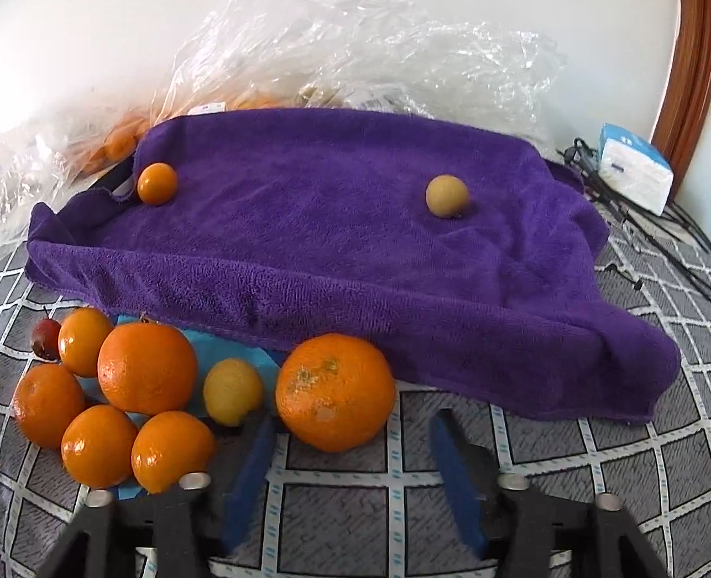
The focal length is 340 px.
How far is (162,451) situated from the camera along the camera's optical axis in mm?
87

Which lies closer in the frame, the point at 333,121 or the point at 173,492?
the point at 173,492

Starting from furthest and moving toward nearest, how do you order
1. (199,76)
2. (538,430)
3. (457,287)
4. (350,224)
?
(199,76)
(350,224)
(457,287)
(538,430)

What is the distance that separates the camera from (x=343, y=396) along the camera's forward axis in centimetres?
10.0

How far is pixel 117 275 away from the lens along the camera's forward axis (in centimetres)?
13.7

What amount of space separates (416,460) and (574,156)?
382 mm

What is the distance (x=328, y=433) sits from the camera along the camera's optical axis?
9.8 cm

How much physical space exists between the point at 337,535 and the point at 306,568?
0.02 metres

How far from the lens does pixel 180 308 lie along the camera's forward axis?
5.45 inches

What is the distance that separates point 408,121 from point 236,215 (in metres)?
0.16

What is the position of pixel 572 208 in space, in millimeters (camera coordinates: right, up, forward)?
(121, 48, 160)

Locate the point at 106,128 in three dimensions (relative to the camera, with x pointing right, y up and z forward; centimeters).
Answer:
(-27.3, 19.0, 27.3)

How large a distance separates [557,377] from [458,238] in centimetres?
9.9

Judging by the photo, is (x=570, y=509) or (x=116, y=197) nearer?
(x=570, y=509)

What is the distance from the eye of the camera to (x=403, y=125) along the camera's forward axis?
25.6 cm

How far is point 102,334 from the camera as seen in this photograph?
0.12 meters

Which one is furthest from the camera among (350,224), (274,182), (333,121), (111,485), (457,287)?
(333,121)

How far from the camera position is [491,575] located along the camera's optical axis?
3.04 inches

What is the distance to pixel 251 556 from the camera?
8.3cm

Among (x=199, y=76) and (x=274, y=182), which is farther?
(x=199, y=76)

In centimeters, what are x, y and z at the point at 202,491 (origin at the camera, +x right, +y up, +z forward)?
(-3.7, -4.7, 6.4)

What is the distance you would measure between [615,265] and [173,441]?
263mm

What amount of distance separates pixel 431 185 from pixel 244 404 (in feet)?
0.52
